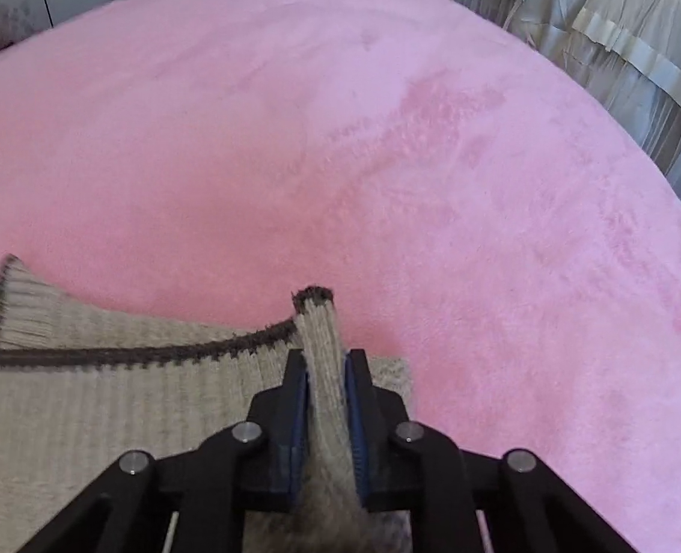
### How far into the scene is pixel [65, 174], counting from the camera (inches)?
8.9 in

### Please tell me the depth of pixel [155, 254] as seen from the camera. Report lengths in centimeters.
17.9 cm

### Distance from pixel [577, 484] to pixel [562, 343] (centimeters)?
6.6 cm

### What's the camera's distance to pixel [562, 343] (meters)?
0.148 m

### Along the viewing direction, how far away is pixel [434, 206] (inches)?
7.8 in

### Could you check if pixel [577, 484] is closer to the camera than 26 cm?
yes

